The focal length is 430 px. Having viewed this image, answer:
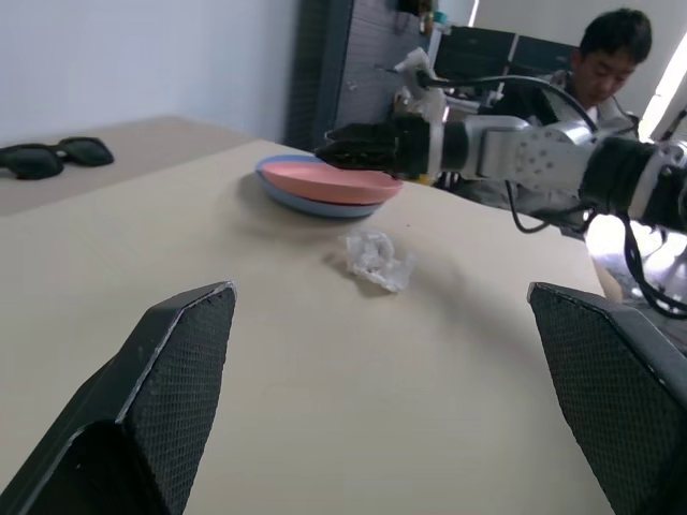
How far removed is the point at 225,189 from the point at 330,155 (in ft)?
0.604

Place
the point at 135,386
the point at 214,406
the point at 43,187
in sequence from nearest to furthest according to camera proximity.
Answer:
the point at 135,386, the point at 214,406, the point at 43,187

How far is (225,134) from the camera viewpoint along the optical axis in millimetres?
797

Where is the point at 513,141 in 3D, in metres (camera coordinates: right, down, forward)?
(0.159, -0.112, 0.394)

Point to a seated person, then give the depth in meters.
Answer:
[601,64], 1.025 meters

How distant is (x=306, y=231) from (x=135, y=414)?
436 millimetres

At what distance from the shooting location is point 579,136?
0.377 meters

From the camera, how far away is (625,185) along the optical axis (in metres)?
0.340

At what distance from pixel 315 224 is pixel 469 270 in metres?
0.187

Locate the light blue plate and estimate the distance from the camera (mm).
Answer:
(312, 205), 510 mm

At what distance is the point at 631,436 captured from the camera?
2.57 inches

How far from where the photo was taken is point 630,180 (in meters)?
0.337

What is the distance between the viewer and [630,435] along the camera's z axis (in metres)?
0.066

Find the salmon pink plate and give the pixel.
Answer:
(335, 180)

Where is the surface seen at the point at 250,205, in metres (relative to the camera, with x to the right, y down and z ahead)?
(-0.115, -0.068, 0.525)

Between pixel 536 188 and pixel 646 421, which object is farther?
pixel 536 188

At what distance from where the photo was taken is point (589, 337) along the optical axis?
3.07 inches

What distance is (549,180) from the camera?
0.384m

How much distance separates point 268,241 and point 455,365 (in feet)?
0.752

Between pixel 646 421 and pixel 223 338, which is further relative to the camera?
pixel 223 338
